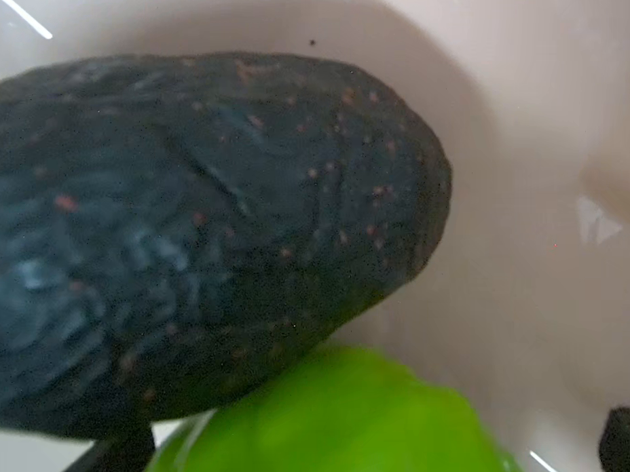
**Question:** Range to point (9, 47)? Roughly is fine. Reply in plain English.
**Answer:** The depth is 4 in.

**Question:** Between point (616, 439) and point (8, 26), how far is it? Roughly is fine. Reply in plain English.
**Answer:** Around 5 in, point to point.

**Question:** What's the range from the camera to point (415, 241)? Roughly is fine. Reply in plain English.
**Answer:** Point (415, 241) sits about 4 in away.

